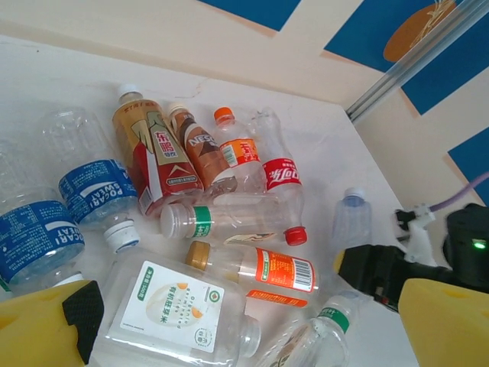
Question: If the gripper moved sideways into the barcode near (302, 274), which side of the gripper, left or right, would trail behind the contact, as the camera sees it?
[a] right
[b] left
Answer: b

Question: Turned upside down, would this picture show the barcode on the gripper's left?
[a] no
[b] yes
Answer: b

